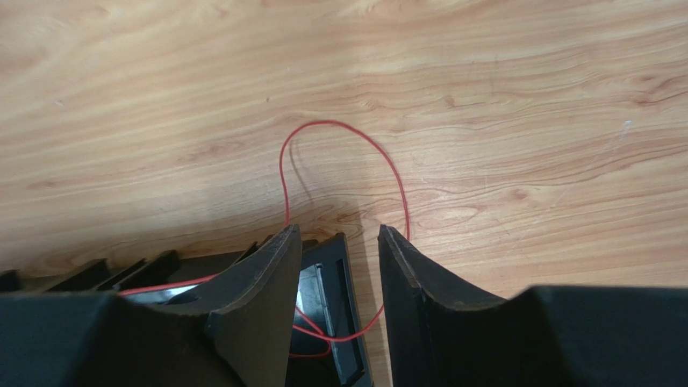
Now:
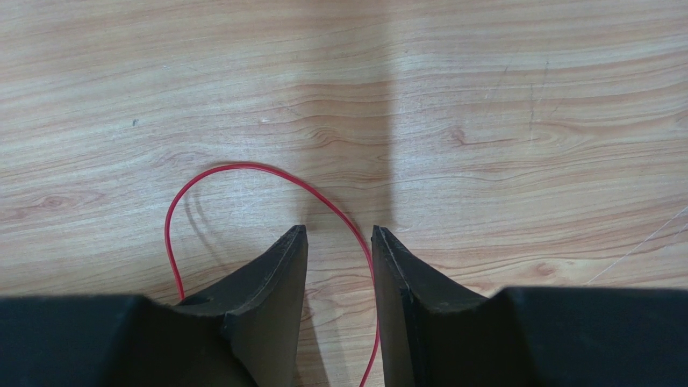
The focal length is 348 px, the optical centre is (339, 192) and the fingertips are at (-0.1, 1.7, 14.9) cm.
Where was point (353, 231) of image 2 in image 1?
[390, 165]
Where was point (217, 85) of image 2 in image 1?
[314, 77]
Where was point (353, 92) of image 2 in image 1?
[388, 78]
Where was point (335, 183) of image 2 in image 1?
[378, 133]
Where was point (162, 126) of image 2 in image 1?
[281, 101]
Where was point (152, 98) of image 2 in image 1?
[278, 86]
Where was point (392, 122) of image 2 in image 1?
[410, 94]
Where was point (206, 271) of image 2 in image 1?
[297, 196]
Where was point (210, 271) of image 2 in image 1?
[299, 196]
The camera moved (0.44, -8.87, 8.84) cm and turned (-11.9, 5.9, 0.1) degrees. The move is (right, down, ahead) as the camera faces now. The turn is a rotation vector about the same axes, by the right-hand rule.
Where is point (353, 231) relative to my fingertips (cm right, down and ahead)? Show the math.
In image 1: (390, 165)
Lens distortion: small
Without the rotation = (390, 165) rotated by (11.9, -5.9, -0.1) degrees = (355, 91)
Shift in y = 91 - 231 = -140 px
Pixels from centre = 91 - 192 = -101 px
Depth = (focal length · move down - pixels from centre · move ahead) / shift = (348 · (-8.87) - (-101) · 8.84) / (-140) = (-3086.76 - (-892.84)) / (-140) = -2193.92 / (-140) = 15.7 cm
Right of the camera = (x - centre x) · depth / focal length = (353 - 339) · 15.7 / 348 = 0.6 cm
Down from the camera = (y - centre y) · depth / focal length = (231 - 192) · 15.7 / 348 = 1.8 cm
From the fingertips = (right, down, depth) - fingertips = (0.6, 1.8, 15.7) - (-0.1, 1.7, 14.9) = (0.7, 0.1, 0.8) cm
Between the fingers? yes
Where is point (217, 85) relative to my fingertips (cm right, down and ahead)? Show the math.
In image 1: (314, 77)
Lens distortion: small
Without the rotation = (314, 77) rotated by (11.9, -5.9, -0.1) degrees = (273, -13)
Shift in y = -13 - 85 = -98 px
Pixels from centre = -13 - 192 = -205 px
Depth = (focal length · move down - pixels from centre · move ahead) / shift = (348 · (-8.87) - (-205) · 8.84) / (-98) = (-3086.76 - (-1812.2)) / (-98) = -1274.56 / (-98) = 13.0 cm
Right of the camera = (x - centre x) · depth / focal length = (217 - 339) · 13.0 / 348 = -4.6 cm
Down from the camera = (y - centre y) · depth / focal length = (85 - 192) · 13.0 / 348 = -4.0 cm
From the fingertips = (right, down, depth) - fingertips = (-4.6, -4.0, 13.0) - (-0.1, 1.7, 14.9) = (-4.5, -5.7, -1.9) cm
Between the fingers? no
